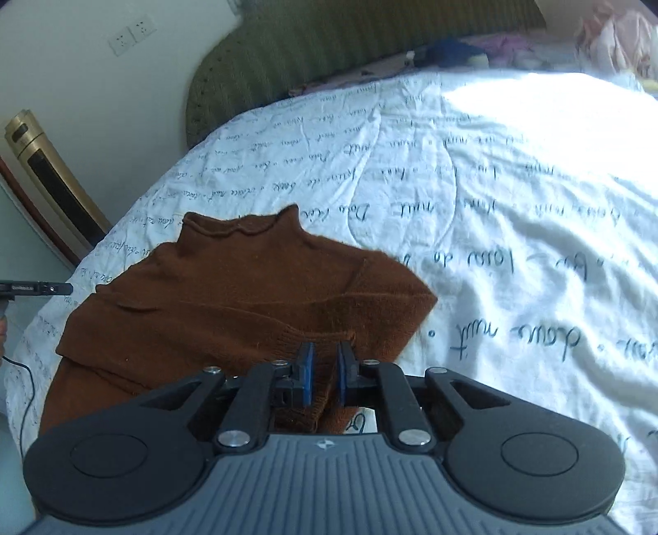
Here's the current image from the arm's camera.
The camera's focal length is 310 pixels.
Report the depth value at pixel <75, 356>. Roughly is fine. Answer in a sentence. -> Pixel <75, 356> sits about 288mm away.
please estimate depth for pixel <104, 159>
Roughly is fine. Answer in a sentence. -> I'd say 904mm.
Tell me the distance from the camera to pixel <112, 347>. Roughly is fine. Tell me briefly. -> Looks like 287mm.
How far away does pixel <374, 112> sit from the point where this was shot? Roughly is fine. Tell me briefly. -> Estimated at 440mm.
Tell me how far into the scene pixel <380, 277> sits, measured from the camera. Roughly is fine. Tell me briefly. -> 222mm or so.
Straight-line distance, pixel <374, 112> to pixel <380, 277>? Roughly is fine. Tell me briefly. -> ~343mm
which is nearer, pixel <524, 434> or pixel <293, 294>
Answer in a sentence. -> Pretty sure it's pixel <524, 434>.
